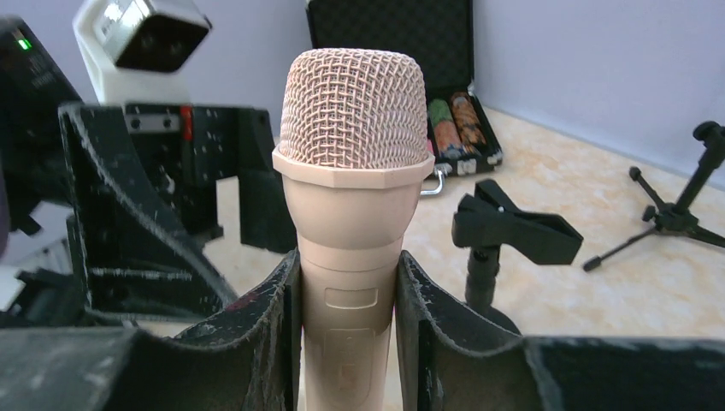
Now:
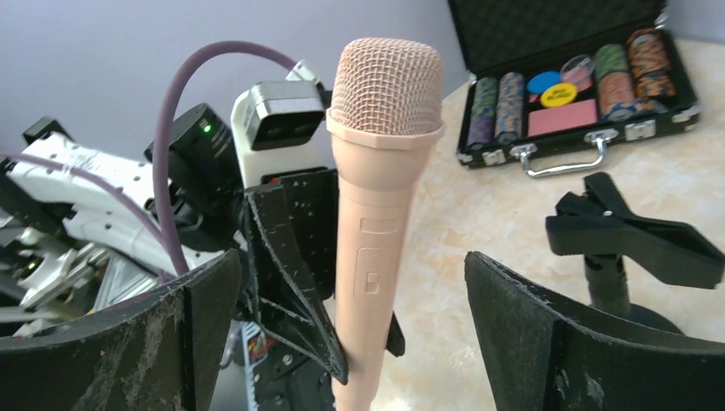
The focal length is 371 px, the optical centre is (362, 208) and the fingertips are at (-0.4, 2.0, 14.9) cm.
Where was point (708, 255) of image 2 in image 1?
[572, 236]
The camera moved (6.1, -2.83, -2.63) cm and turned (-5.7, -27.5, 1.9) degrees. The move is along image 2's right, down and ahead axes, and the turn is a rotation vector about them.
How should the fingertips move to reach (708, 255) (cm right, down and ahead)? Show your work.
Match in image 1: (572, 236)
Lens distortion: small
Without the rotation = (572, 236) rotated by (5.7, 27.5, -1.9) degrees = (933, 188)
Parallax in x = 933 - 708 = 225 px
Pixels from centre = 933 - 362 = 571 px
Depth = (focal length * move right - pixels from centre * move ahead) / parallax = (371 * 6.1 - 571 * (-2.63)) / 225 = (2263.1 - (-1501.73)) / 225 = 3764.83 / 225 = 16.7 cm
Right of the camera ≈ 15.8 cm
Down from the camera ≈ 2.2 cm
Offset = (right, down, depth) - fingertips = (15.8, 2.2, 16.7) - (-0.4, 2.0, 14.9) = (16.2, 0.2, 1.8) cm
Between the fingers? no
